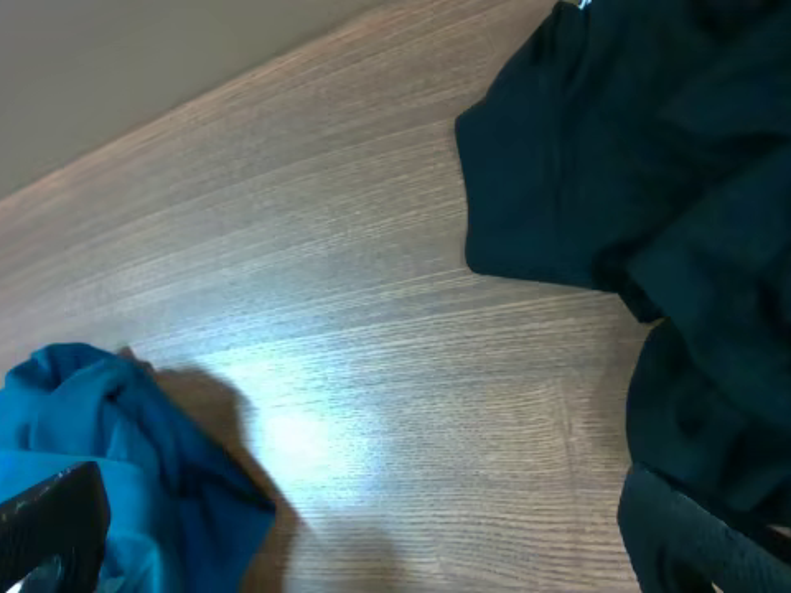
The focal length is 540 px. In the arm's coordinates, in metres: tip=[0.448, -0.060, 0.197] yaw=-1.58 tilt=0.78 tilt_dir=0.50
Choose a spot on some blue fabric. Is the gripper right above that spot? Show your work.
Blue fabric: at (78, 409)
Spot straight below the gripper: (550, 449)
Offset right in the image ≈ -0.283 m
Offset up in the image ≈ 0.018 m
Image right, in the arm's axes = (cos(yaw), sin(yaw)) = (cos(-1.58), sin(-1.58)) = (-0.009, -1.000)
Image up, in the arm's axes = (-sin(yaw), cos(yaw)) = (1.000, -0.009)
Move = offset right × image right + offset up × image up = -0.283 × (-0.009, -1.000) + 0.018 × (1.000, -0.009) = (0.021, 0.283) m
Target = tip + move = (0.448, -0.060) + (0.021, 0.283) = (0.469, 0.223) m
Length of the move = √(0.021² + 0.283²) = 0.284 m
Lined up (within 0.02 m)? 0.284 ≥ 0.02, so no
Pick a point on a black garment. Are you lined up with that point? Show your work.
Black garment: at (683, 137)
Spot straight below the gripper: (550, 449)
Offset right in the image ≈ 0.072 m
Offset up in the image ≈ 0.134 m
Image right, in the arm's axes = (cos(yaw), sin(yaw)) = (cos(-1.58), sin(-1.58)) = (-0.009, -1.000)
Image up, in the arm's axes = (-sin(yaw), cos(yaw)) = (1.000, -0.009)
Move = offset right × image right + offset up × image up = 0.072 × (-0.009, -1.000) + 0.134 × (1.000, -0.009) = (0.133, -0.073) m
Target = tip + move = (0.448, -0.060) + (0.133, -0.073) = (0.581, -0.133) m
Length of the move = √(0.133² + (-0.073)²) = 0.152 m
Lined up (within 0.02 m)? 0.152 ≥ 0.02, so no
